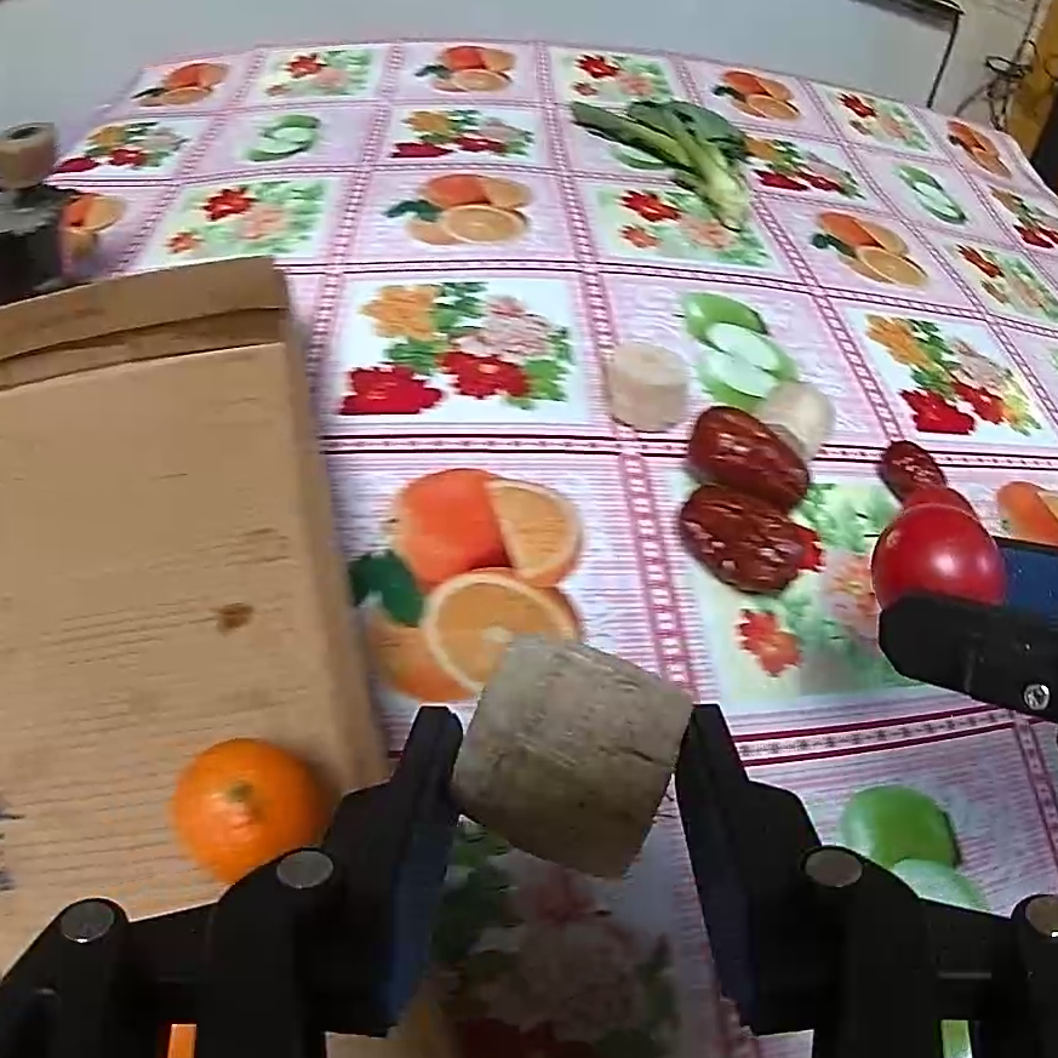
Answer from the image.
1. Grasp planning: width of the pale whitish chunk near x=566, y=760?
2.8 cm.
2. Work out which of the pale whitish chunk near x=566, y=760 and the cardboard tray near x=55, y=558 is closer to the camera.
The pale whitish chunk.
